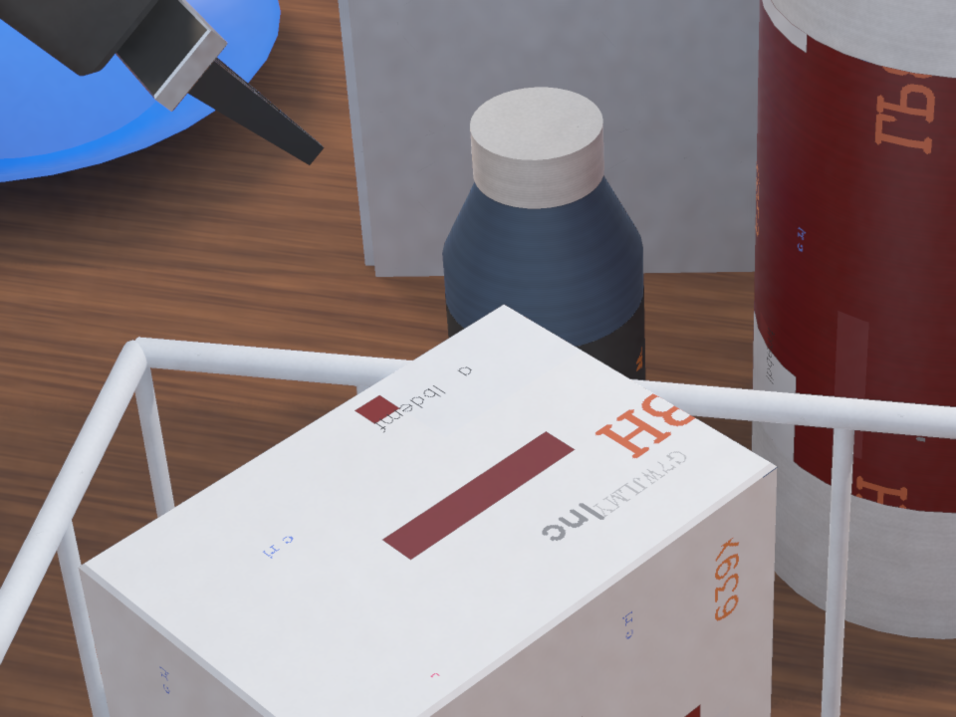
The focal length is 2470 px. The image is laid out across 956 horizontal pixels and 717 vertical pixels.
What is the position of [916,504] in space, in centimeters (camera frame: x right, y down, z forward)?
(9.9, 3.3, 55.9)

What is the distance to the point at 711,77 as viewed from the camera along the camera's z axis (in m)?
0.662

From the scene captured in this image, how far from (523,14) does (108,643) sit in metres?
0.295

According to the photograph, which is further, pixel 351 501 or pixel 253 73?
pixel 253 73

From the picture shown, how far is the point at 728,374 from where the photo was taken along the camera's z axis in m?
0.666

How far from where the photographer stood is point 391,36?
0.659 m

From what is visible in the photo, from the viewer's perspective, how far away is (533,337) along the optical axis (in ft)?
1.425

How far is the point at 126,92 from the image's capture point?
788mm

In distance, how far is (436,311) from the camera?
69.5 cm

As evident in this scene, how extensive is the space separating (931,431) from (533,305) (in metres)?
0.127

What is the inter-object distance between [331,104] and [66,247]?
104mm

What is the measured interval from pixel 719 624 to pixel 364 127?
293 millimetres

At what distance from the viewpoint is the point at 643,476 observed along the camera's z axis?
1.325 ft

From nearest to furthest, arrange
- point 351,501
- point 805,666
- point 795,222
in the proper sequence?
point 351,501 < point 795,222 < point 805,666

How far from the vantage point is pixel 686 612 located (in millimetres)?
405

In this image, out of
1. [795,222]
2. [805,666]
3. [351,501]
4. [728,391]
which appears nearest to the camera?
[351,501]

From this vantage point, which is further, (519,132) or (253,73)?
(253,73)

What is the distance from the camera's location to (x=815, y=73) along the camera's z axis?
50.7 cm

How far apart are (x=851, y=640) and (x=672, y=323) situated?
0.130 m

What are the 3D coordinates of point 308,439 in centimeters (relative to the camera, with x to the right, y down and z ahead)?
(-2.9, 1.4, 41.6)

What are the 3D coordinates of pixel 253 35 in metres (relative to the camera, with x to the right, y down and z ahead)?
(-0.071, -0.103, 0.785)

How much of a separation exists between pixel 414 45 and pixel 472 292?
118 mm

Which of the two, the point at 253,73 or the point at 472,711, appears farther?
the point at 253,73
